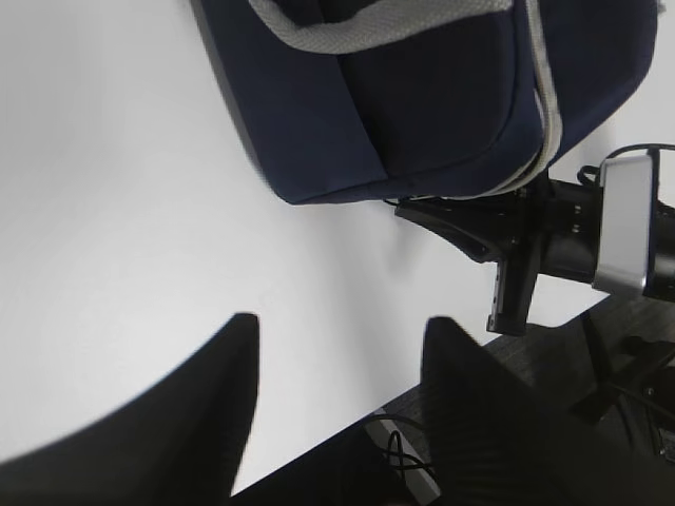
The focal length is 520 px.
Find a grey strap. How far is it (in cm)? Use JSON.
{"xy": [387, 21], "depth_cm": 19.3}
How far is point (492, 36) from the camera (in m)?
0.174
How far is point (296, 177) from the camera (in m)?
0.315
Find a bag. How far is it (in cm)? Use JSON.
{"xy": [369, 99], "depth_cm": 22.9}
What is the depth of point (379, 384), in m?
0.415
